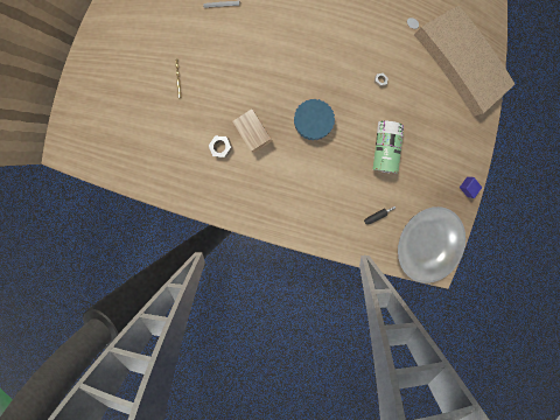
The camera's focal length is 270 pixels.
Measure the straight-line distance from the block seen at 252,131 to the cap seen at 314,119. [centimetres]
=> 7.5 centimetres
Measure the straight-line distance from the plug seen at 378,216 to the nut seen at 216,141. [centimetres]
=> 22.8 centimetres
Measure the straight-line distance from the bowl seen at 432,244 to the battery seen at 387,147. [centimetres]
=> 15.6 centimetres
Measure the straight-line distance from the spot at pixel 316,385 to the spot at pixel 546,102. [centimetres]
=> 241.9 centimetres
